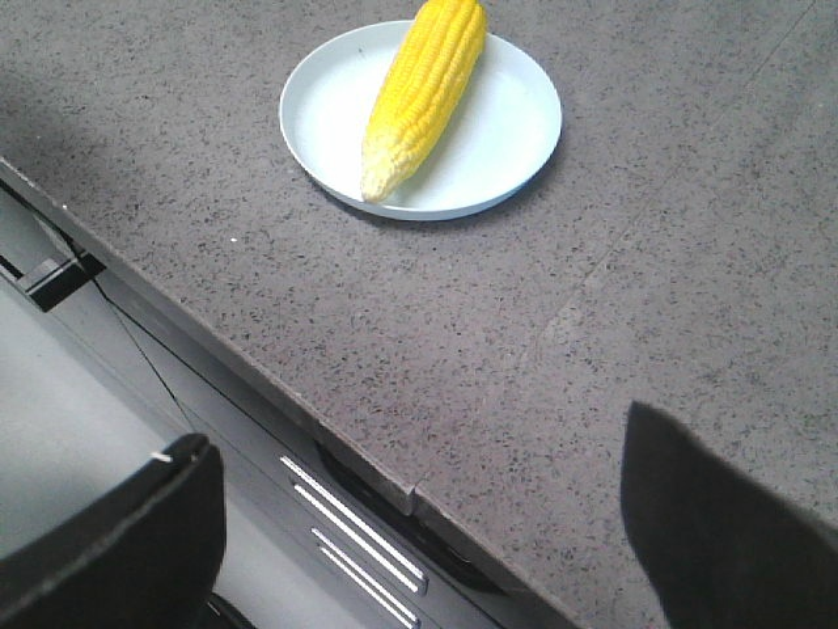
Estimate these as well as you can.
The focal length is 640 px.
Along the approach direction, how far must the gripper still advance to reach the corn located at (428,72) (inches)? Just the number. 12.8
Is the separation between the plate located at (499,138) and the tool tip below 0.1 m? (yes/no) No.
